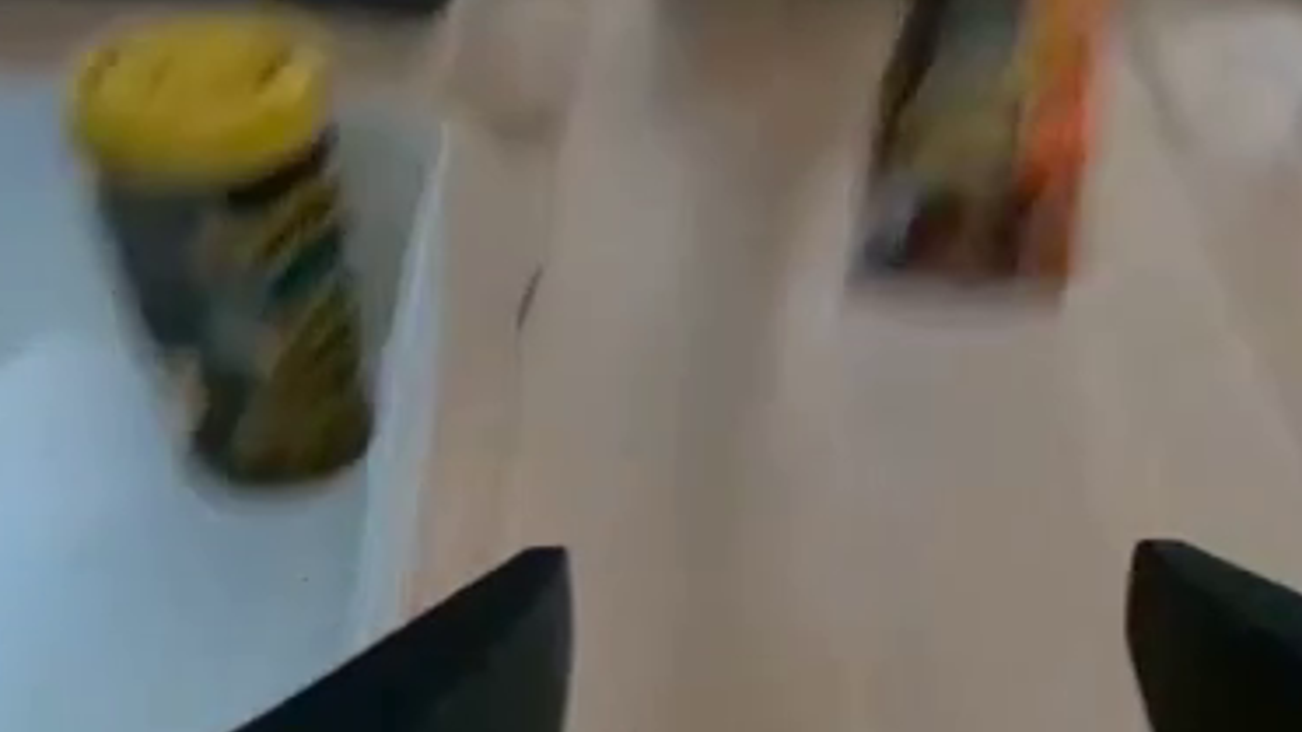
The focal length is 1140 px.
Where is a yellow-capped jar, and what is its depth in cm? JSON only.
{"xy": [208, 85], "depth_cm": 22.4}
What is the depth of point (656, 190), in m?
0.40
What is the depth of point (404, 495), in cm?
28.7
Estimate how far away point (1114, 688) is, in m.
0.28
